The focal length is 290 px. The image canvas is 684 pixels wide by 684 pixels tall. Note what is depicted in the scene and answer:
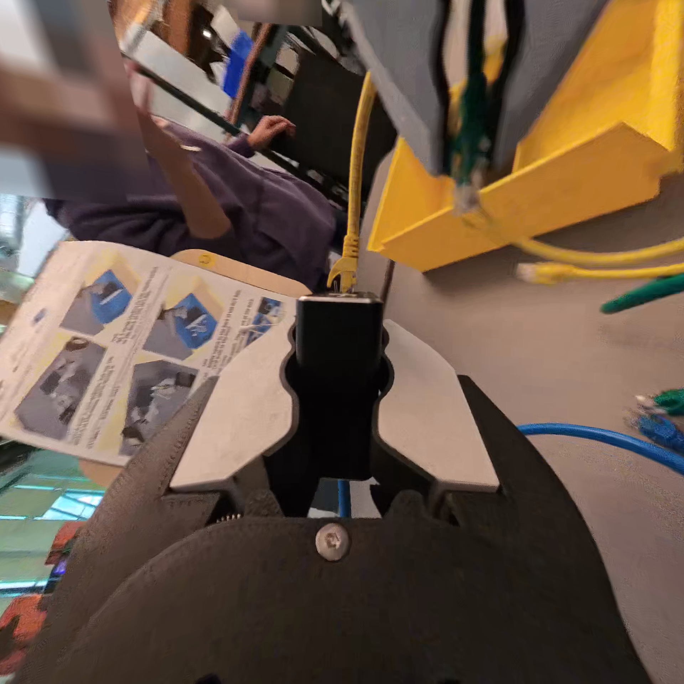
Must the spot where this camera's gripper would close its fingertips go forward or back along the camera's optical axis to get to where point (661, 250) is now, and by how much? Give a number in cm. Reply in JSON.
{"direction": "forward", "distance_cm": 7.4}

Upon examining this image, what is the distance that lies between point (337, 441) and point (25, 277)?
4181 mm

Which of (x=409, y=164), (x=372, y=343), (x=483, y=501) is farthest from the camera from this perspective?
(x=409, y=164)

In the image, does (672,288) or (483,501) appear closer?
(483,501)

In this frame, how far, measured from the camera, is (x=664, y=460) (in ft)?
0.543

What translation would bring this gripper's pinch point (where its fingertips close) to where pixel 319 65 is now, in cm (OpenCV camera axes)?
(-7.7, -92.0, 82.1)

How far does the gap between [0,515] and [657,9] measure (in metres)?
7.841

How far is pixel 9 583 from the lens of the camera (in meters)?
3.522

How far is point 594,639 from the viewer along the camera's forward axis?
0.139 ft

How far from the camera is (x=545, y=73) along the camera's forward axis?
7.6 cm

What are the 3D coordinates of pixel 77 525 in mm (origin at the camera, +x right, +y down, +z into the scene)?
(-3599, 2497, 3910)

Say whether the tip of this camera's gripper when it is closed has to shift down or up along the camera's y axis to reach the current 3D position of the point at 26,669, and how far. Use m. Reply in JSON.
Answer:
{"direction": "down", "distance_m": 0.055}

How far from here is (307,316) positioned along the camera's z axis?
0.087 metres

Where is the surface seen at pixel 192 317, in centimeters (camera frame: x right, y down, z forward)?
(-21.5, -3.5, 41.4)

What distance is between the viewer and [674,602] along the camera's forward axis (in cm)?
16.7

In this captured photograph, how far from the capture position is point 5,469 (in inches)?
183.01

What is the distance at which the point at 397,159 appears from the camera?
0.457 metres

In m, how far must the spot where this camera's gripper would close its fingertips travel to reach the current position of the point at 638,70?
0.422

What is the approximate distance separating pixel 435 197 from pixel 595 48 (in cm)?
22.6

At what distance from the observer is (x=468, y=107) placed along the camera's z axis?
94 mm

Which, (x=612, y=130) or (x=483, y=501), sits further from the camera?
(x=612, y=130)

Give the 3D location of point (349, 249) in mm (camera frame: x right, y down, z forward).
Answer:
(4, -44, 138)

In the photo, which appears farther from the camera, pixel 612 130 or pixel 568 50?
pixel 612 130

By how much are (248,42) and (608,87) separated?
2.334 metres

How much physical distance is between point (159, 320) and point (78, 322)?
4.13 inches

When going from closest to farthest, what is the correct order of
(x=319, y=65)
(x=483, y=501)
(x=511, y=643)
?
(x=511, y=643), (x=483, y=501), (x=319, y=65)

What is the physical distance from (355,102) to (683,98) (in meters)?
1.004
